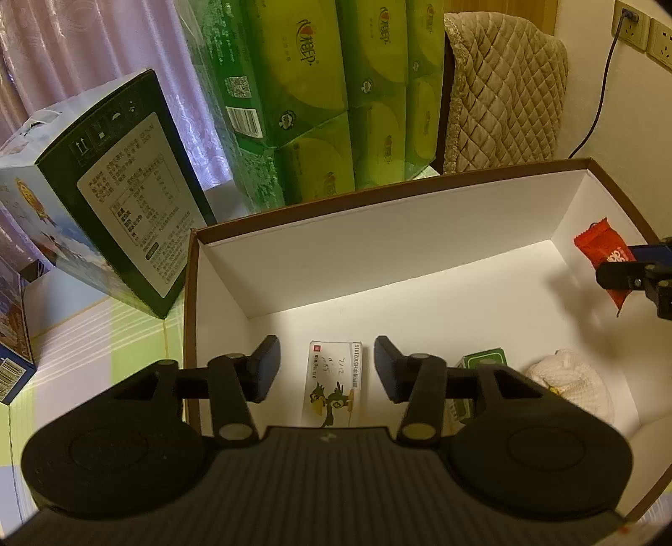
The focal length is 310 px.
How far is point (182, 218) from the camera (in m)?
0.278
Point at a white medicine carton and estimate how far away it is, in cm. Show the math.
Pixel: (333, 384)
Edges: (306, 381), (361, 385)
Size in pixels = √((361 - 306)² + (385 - 381)²) = 55 px
Real size ≈ 3.9 cm
Depth = focal length · real size / size in pixels = 310 · 3.9 / 55 = 22.0 cm
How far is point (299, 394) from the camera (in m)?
0.233
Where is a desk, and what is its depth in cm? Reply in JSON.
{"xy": [97, 331], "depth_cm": 27.8}
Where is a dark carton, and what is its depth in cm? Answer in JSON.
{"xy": [125, 185], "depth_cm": 20.2}
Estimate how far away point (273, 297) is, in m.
0.256
